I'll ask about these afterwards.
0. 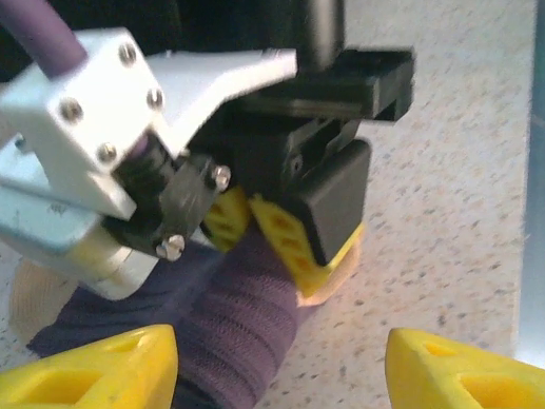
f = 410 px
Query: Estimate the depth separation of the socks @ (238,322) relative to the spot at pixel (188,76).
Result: From the viewpoint, the socks @ (238,322) is farther than the spot at pixel (188,76) by approximately 45 mm.
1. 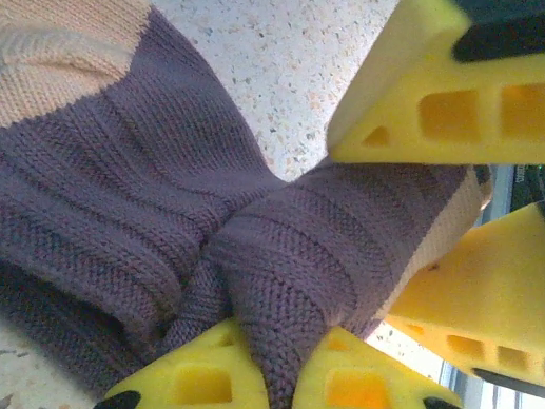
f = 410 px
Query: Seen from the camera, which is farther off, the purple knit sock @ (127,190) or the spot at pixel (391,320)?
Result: Of the purple knit sock @ (127,190) and the spot at pixel (391,320), the one with the larger depth is the spot at pixel (391,320).
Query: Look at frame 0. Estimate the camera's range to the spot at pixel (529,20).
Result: The spot at pixel (529,20) sits 346 mm from the camera.
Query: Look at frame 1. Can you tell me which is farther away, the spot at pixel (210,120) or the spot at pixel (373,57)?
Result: Of the spot at pixel (210,120) and the spot at pixel (373,57), the one with the larger depth is the spot at pixel (210,120).
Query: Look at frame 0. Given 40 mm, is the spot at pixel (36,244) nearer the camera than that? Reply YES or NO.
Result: NO
